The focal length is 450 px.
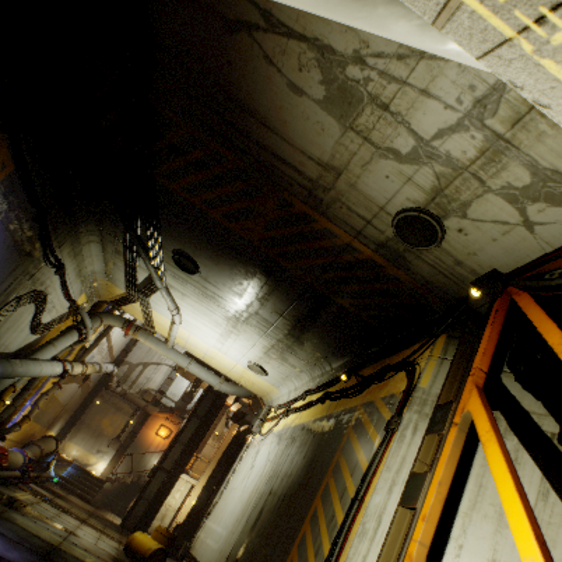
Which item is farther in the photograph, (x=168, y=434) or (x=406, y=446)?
(x=168, y=434)

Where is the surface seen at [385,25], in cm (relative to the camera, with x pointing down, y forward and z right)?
(-78, 147, 32)

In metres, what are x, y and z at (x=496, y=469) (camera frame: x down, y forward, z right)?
(1.98, 4.44, 2.26)

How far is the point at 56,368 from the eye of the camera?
14.1 meters

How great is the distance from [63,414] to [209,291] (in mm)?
16955

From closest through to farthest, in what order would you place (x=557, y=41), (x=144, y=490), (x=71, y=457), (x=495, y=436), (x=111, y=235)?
(x=557, y=41) < (x=495, y=436) < (x=111, y=235) < (x=144, y=490) < (x=71, y=457)

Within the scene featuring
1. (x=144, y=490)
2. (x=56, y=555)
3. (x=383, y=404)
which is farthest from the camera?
(x=144, y=490)

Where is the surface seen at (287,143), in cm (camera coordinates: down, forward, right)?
(-208, 718, 10)

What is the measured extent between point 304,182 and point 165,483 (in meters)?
18.8

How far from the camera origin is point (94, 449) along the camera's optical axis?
26.4 m

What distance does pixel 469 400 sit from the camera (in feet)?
18.6

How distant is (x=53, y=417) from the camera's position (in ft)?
74.8

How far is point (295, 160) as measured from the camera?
7358 millimetres

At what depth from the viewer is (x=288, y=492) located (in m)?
9.53

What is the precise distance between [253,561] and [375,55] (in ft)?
30.5

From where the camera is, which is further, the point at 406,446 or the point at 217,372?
the point at 217,372

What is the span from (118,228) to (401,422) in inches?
365

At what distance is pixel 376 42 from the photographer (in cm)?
538

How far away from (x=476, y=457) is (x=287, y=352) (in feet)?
25.7

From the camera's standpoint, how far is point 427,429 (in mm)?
6015

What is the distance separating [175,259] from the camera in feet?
39.8

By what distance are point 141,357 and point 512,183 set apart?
89.6 feet

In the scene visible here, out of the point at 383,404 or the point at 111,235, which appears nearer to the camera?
the point at 383,404
